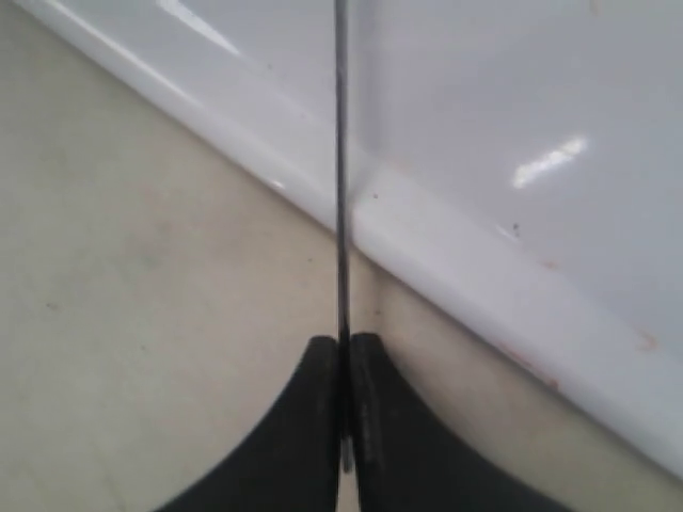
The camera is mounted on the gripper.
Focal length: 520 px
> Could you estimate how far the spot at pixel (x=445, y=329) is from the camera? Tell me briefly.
Its depth is about 126 mm.
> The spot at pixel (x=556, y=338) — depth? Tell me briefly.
Depth: 115 mm.
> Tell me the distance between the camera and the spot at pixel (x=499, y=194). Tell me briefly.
I'd estimate 116 mm.
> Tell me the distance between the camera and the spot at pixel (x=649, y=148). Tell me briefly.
The depth is 110 mm.
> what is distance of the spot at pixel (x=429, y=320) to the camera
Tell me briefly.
It's 126 mm away.
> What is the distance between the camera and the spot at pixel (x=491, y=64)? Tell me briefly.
It's 110 mm away.
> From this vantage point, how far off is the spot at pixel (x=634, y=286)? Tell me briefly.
116 mm.
